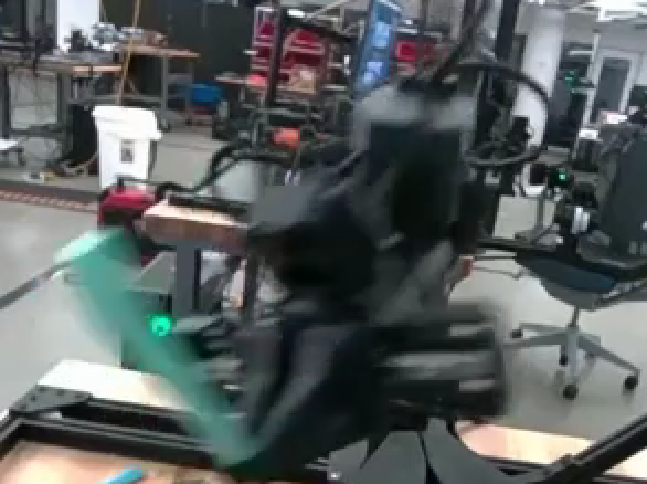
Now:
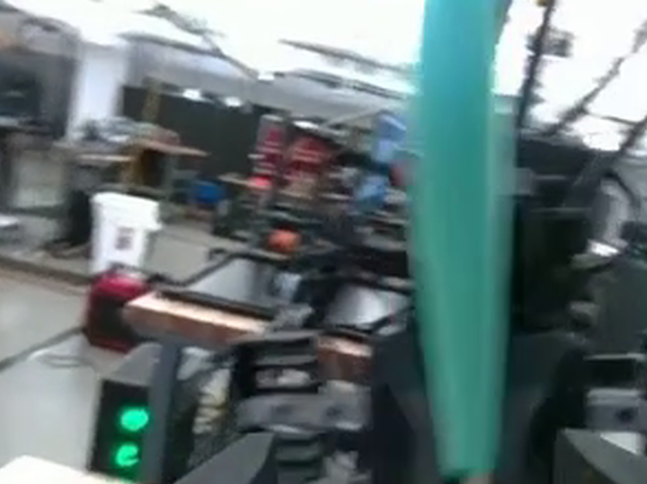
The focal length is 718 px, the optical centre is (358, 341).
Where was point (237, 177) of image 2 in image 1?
[233, 76]
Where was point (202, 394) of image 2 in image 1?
[221, 298]
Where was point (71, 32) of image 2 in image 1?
out of view
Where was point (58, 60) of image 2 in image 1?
out of view
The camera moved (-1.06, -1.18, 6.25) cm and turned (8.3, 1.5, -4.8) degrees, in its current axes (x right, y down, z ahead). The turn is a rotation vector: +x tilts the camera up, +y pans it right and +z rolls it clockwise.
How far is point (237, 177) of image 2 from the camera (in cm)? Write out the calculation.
Same point in image 1: (233, 76)
Lens distortion: small
With the camera's turn undone = (233, 76) rotated by (-8.3, -1.5, 4.8) degrees = (237, 178)
Disparity in y = 178 - 177 = 1 px, too small to triangulate
Estimated depth ≈ 534.6 cm
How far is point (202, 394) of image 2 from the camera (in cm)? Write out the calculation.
Same point in image 1: (221, 298)
Lens distortion: small
With the camera's turn undone = (221, 298) rotated by (-8.3, -1.5, 4.8) degrees = (201, 390)
Disparity in y = 390 - 394 = -4 px, too small to triangulate
Estimated depth ≈ 225.9 cm
